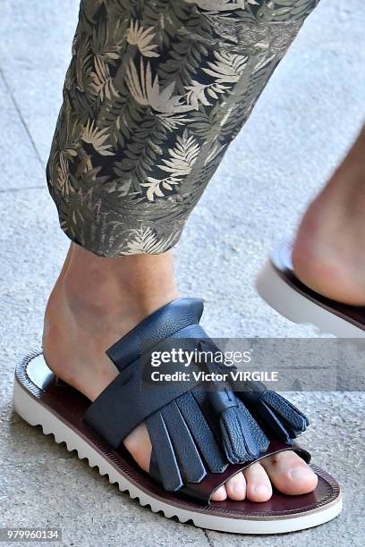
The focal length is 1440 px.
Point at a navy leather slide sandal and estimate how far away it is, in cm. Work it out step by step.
Pixel: (177, 433)
Endpoints: (24, 360), (338, 508)
Size in pixels = √((338 - 24)² + (508 - 360)²) = 347 px
Actual size ≈ 25.5 cm
Distance from the camera = focal length × actual size / size in pixels = 1440 × 25.5 / 347 = 105.8 cm
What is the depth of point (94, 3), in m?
0.934
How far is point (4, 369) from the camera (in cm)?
117.9
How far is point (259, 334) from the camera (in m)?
1.264
